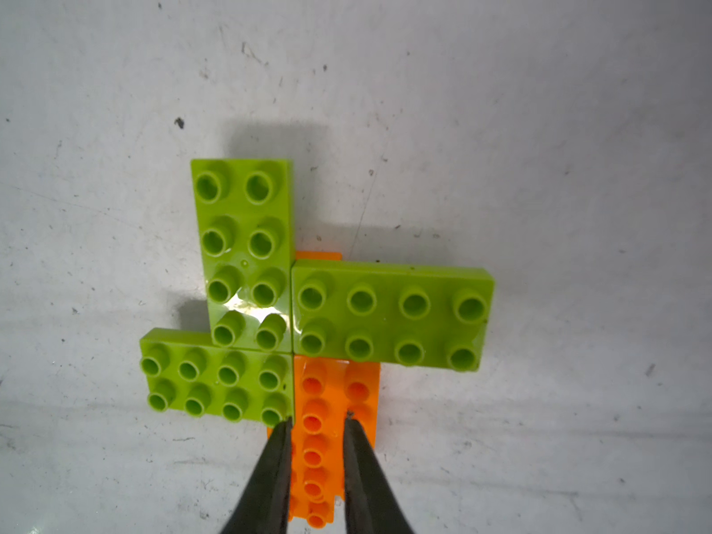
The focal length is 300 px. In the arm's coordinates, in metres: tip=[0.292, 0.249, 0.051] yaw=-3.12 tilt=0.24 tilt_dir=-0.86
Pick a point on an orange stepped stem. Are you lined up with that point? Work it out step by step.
Orange stepped stem: at (333, 415)
Spot straight below the gripper: (330, 395)
Offset right in the picture ≈ 0.002 m
Offset up in the picture ≈ -0.009 m
Picture right, in the arm's axes = (cos(yaw), sin(yaw)) = (cos(-3.12), sin(-3.12)) = (-1.000, -0.022)
Picture up, in the arm's axes = (-sin(yaw), cos(yaw)) = (0.022, -1.000)
Move = offset right × picture right + offset up × picture up = 0.002 × (-1.000, -0.022) + (-0.009) × (0.022, -1.000) = (-0.002, 0.009) m
Target = tip + move = (0.292, 0.249) + (-0.002, 0.009) = (0.290, 0.258) m
Distance to move = √((-0.002)² + 0.009²) = 0.009 m
Lined up (within 0.02 m)? 0.009 < 0.02, so yes
